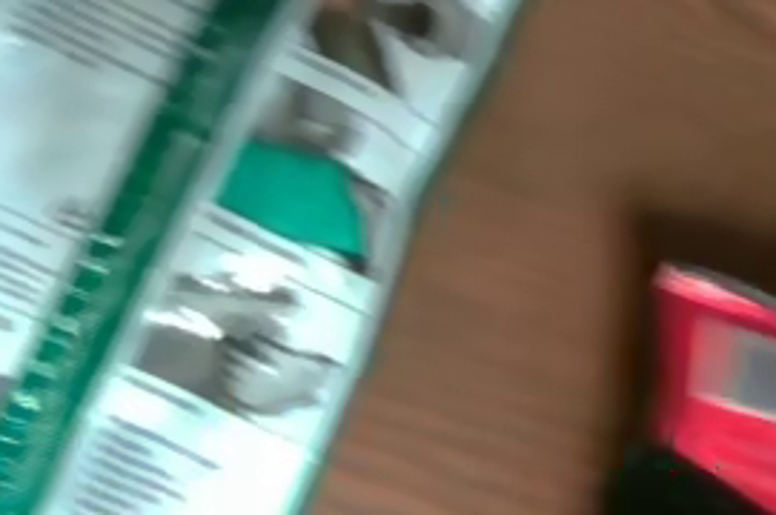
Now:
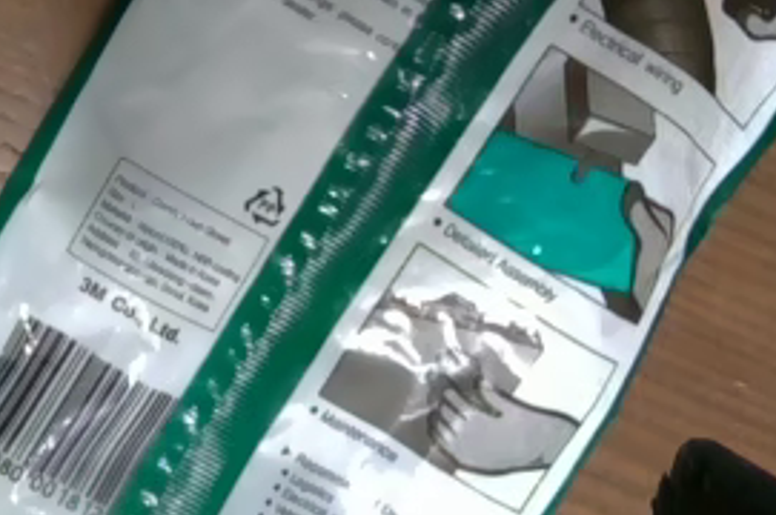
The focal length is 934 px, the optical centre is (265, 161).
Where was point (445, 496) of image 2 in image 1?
[242, 439]
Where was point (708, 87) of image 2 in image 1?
[396, 94]
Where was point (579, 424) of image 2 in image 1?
[340, 366]
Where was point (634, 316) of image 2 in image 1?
[366, 271]
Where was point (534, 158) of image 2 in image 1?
[273, 158]
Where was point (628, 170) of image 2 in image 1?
[345, 159]
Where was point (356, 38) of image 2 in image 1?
[128, 79]
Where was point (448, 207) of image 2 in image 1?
[213, 202]
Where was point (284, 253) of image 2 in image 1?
[90, 251]
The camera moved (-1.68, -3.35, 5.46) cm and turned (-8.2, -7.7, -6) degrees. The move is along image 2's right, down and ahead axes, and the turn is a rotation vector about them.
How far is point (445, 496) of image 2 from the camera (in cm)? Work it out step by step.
In image 1: (242, 439)
Lens distortion: small
With the camera's turn undone = (242, 439) rotated by (8.2, 7.7, 6) degrees = (345, 302)
Shift in y = 302 - 496 = -194 px
Pixels from centre = 302 - 161 = 141 px
Depth = (focal length · move down - pixels from centre · move ahead) / shift = (934 · (-3.35) - 141 · 5.46) / (-194) = (-3128.9 - 769.86) / (-194) = -3898.76 / (-194) = 20.1 cm
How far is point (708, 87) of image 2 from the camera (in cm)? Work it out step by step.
In image 1: (396, 94)
Lens distortion: small
With the camera's turn undone = (396, 94) rotated by (8.2, 7.7, 6) degrees = (545, -25)
Shift in x = 545 - 708 = -163 px
Pixels from centre = 545 - 265 = 280 px
Depth = (focal length · move right - pixels from centre · move ahead) / shift = (934 · (-1.68) - 280 · 5.46) / (-163) = (-1569.12 - 1528.8) / (-163) = -3097.92 / (-163) = 19.0 cm
